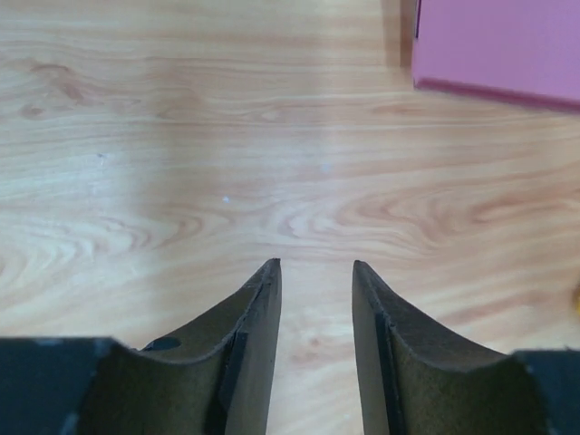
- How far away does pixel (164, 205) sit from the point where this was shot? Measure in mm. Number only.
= 225
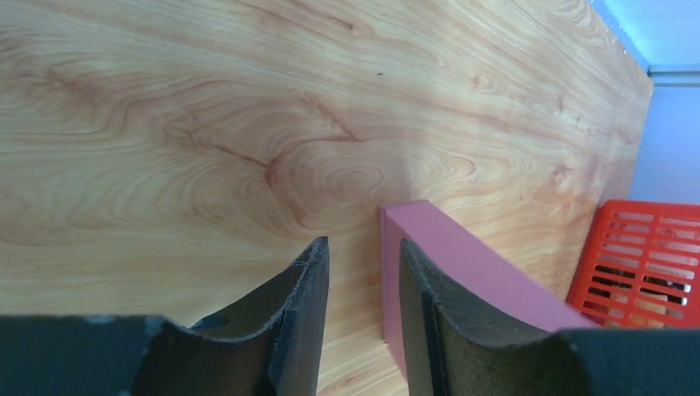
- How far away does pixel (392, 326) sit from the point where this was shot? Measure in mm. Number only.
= 202
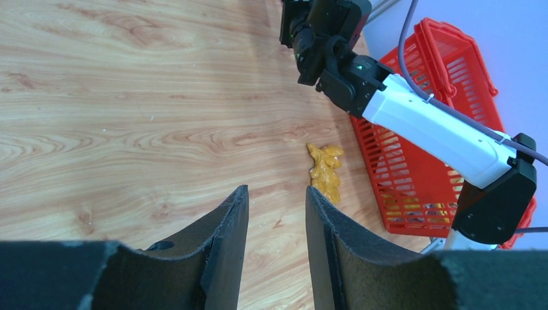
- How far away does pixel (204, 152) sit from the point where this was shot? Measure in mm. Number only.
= 441
